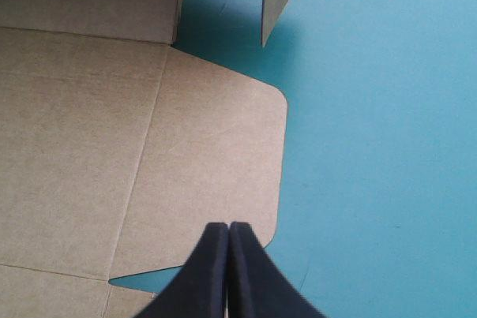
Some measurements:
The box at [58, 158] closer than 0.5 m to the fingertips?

yes

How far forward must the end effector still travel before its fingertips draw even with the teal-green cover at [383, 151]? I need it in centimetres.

14.4 cm

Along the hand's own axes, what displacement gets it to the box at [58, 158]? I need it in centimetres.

left by 11.7 cm, down by 3.0 cm, forward by 14.9 cm

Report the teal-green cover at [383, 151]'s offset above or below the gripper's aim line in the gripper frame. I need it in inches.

down by 0.9 in

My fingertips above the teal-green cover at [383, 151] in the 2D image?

no

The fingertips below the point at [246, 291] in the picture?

no

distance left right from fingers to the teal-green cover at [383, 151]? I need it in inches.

right by 4.2 in

